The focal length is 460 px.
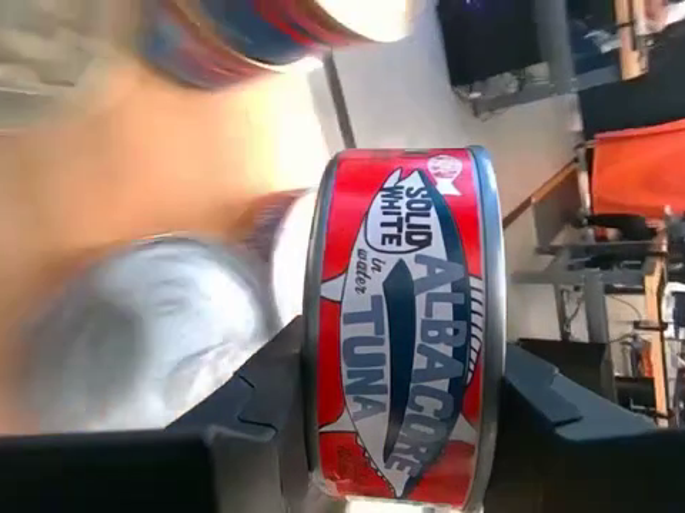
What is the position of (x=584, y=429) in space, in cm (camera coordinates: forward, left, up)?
(5.9, -3.1, -2.2)

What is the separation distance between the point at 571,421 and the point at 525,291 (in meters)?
3.51

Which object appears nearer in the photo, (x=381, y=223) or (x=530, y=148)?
(x=381, y=223)

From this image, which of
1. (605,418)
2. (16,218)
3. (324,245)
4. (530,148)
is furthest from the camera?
(530,148)

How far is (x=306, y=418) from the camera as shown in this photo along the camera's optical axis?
0.264ft

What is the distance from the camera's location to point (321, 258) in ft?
0.27

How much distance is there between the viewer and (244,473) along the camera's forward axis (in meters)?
0.05

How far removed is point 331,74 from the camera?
1794mm

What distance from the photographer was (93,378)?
0.15 meters

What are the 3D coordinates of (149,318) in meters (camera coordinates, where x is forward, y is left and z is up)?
(0.167, 0.070, -0.022)

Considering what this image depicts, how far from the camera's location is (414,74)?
7.388ft

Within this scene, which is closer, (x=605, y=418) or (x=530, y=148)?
(x=605, y=418)

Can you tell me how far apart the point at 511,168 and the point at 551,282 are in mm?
871

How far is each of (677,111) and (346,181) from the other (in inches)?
188.52

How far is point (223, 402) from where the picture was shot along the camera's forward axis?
66 mm

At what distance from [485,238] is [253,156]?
0.519 feet

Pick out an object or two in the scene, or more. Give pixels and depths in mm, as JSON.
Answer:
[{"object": "printed side wall", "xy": [403, 270], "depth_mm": 77}, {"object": "red tuna tin", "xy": [403, 321], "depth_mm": 76}]

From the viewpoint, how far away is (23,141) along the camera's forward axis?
0.14 m
